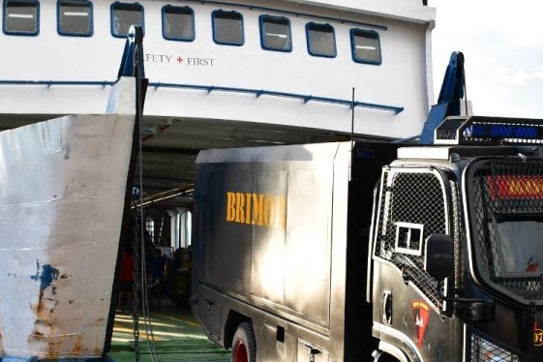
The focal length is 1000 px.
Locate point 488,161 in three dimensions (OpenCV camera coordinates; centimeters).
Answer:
(123, -11, 568)

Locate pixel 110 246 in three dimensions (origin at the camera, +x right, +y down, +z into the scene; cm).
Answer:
(-143, 58, 890)

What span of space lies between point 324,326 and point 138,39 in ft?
10.6

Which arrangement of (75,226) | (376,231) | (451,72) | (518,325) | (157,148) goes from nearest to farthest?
(518,325) → (376,231) → (75,226) → (451,72) → (157,148)

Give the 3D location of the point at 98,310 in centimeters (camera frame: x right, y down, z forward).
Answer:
(-157, 117, 909)

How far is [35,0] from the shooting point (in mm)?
12285

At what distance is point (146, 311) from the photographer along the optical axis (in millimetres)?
9250

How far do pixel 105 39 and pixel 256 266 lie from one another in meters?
5.02

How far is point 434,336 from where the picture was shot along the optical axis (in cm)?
565

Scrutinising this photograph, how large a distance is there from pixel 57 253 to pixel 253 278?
176 centimetres

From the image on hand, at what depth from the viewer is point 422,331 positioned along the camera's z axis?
5.78 metres

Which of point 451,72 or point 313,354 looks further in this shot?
point 451,72

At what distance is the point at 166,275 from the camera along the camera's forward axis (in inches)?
760

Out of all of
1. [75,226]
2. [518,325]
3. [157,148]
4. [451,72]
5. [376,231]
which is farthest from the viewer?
[157,148]

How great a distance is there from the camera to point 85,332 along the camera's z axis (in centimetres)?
915

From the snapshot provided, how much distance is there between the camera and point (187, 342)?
38.0 ft

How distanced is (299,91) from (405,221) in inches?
274

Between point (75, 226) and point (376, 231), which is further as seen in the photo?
point (75, 226)

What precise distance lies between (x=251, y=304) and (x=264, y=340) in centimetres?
45

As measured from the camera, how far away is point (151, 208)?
1163 inches

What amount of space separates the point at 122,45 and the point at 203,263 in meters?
3.64

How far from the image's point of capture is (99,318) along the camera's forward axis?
9.14 m

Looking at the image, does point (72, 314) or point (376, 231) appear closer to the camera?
point (376, 231)
